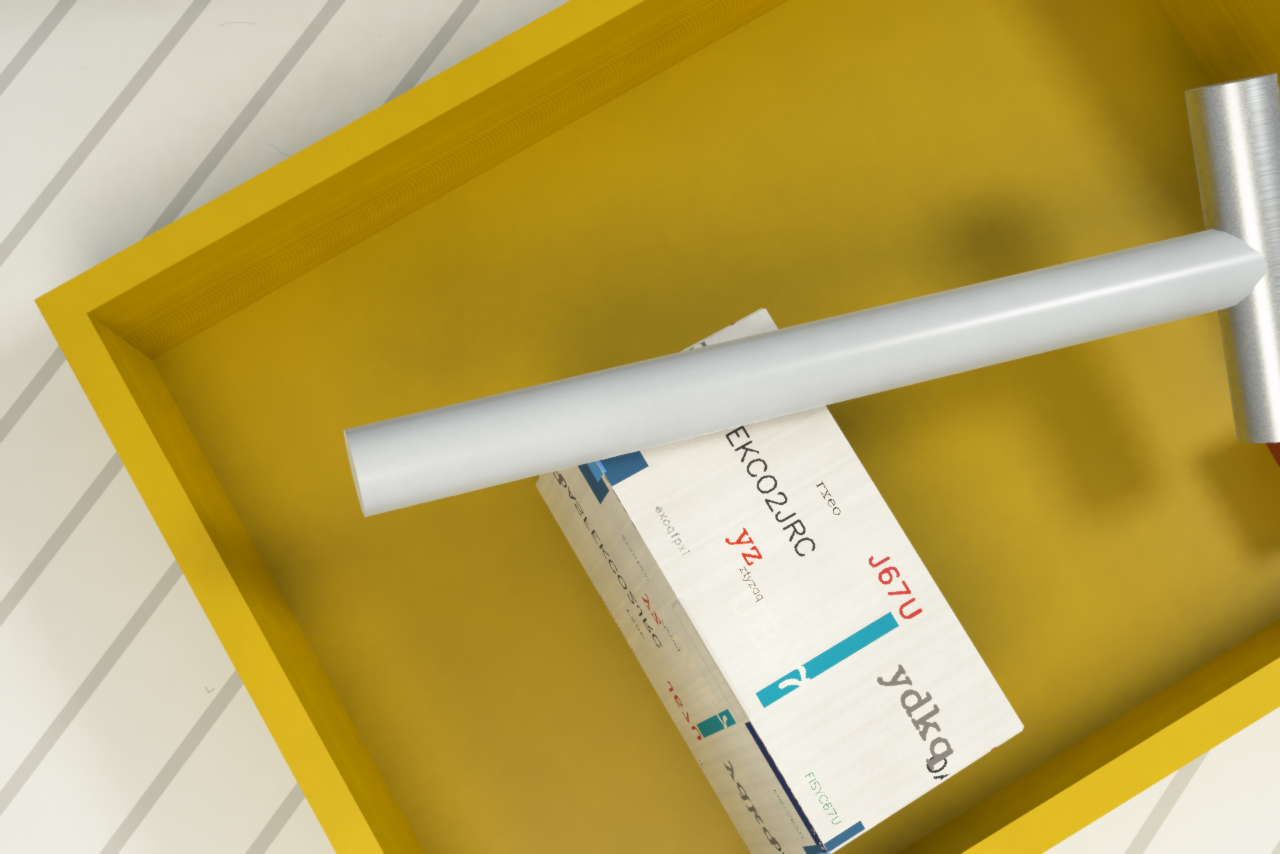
<question>is the camera less than 0.3 metres away from the hammer near (891, 340)
Write 1 for yes and 0 for no.</question>
<answer>0</answer>
<question>what is distance of the spot at pixel (762, 165) to the camera
Use metres. Just the number.</question>
<answer>0.622</answer>
<question>Does the gap between the lens and the box near (783, 623) exceed 0.8 metres? Write 1 for yes and 0 for no.</question>
<answer>0</answer>
<question>Along the viewing direction, how far away is the spot at pixel (352, 117)? Use metres. Just the number.</question>
<answer>0.629</answer>
<question>Hey, which is nearer the camera, the spot at pixel (627, 219) or the spot at pixel (251, 689)?</question>
<answer>spot at pixel (251, 689)</answer>
<question>the depth at the spot at pixel (1248, 18)? Use metres. Just the number.</question>
<answer>0.580</answer>
